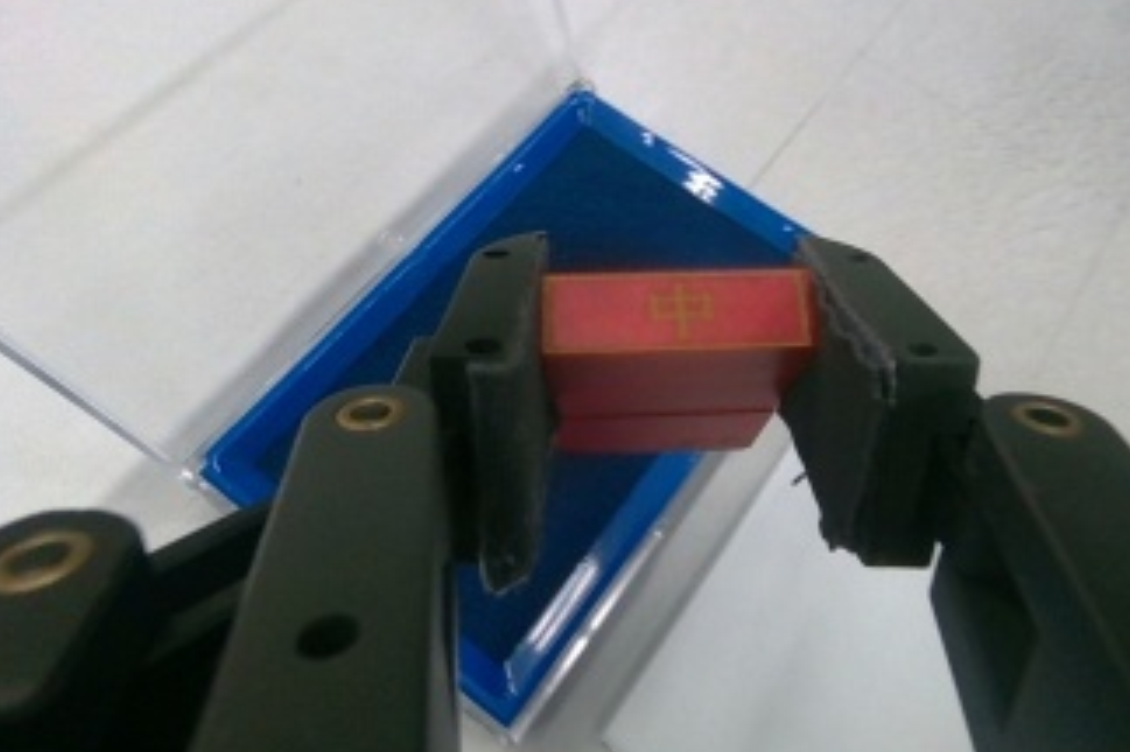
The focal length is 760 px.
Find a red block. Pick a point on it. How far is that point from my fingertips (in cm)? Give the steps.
Where the fingertips would meet: pixel (649, 338), depth ≈ 10.8 cm
Red block: pixel (673, 344), depth ≈ 7.9 cm
Ahead = object depth − fingertip depth = 7.9 − 10.8 = -2.9 cm
Right of the fingertips ≈ 0.1 cm
Down from the fingertips ≈ 0.2 cm
Straight-line distance = √(ahead² + right² + down²) = √((-2.9)² + 0.1² + 0.2²) = 2.9 cm
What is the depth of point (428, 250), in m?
0.177
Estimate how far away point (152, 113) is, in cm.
20.5
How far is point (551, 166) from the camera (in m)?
0.193
